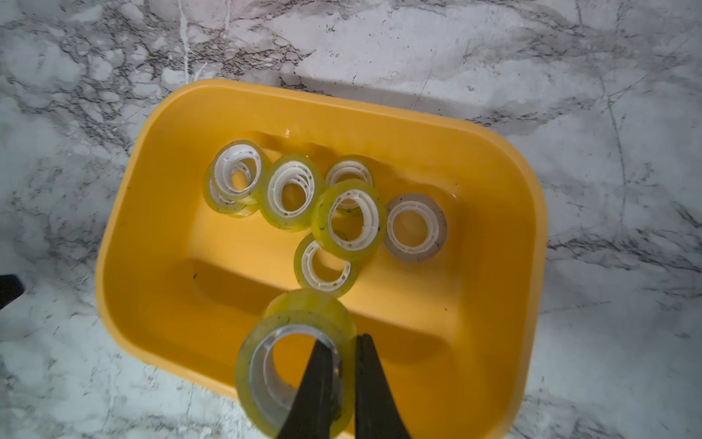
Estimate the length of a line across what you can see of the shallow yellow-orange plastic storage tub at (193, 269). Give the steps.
Real size ≈ 24.7 cm
Edges: (112, 212), (538, 300)
Size in the image = √((538 - 112)² + (300 - 212)²) = 435 px
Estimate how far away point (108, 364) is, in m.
0.211
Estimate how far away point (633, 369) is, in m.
0.164
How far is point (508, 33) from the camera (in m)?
0.208
